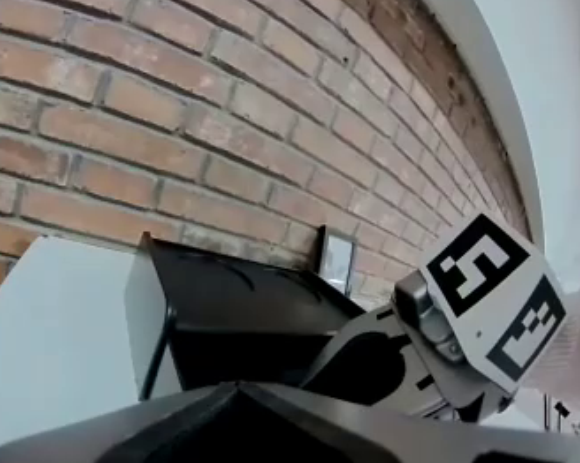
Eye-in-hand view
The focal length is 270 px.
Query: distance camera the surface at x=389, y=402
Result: 15.0 centimetres
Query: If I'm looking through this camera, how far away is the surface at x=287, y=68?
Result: 39.5 centimetres
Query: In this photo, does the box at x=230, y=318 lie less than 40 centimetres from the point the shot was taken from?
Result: yes
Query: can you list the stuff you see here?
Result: brick wall, black shelf-like object, small dark-framed item, white block with square markers, white panel, dark gripper parts
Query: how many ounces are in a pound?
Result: 16 ounces
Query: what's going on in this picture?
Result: a tilted wide-angle view of a brick wall with a black shelf-like object, a small framed item and a white block with black and white markers in front of it.
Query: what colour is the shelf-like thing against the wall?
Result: black
